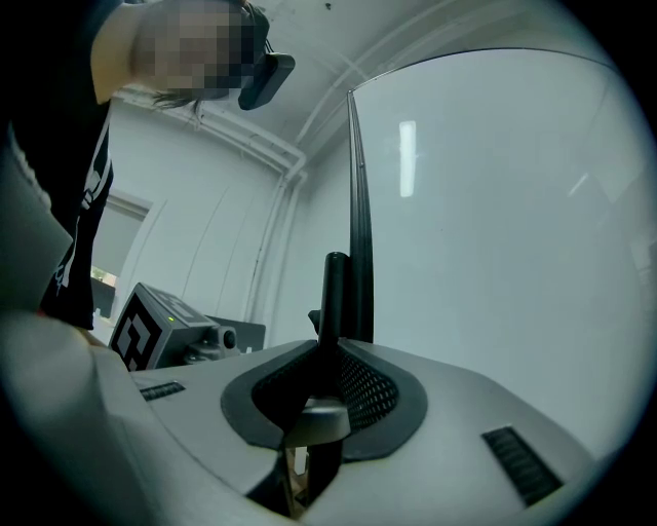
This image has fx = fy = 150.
Q: Which has more distance from the camera: the spot at pixel column 200, row 182 or the spot at pixel column 252, row 177?
A: spot at pixel column 252, row 177
Q: Please estimate how far the spot at pixel column 290, row 245 lies from the spot at pixel column 200, row 182. I need it in cm. Leave out the unit.
A: 109
Q: How far back from the lens is the spot at pixel column 291, row 207 in cm? Leave out the unit.
A: 166
Q: Which is farther from the spot the photo was taken from, the spot at pixel column 291, row 129 or the spot at pixel column 302, row 288?
A: spot at pixel column 291, row 129
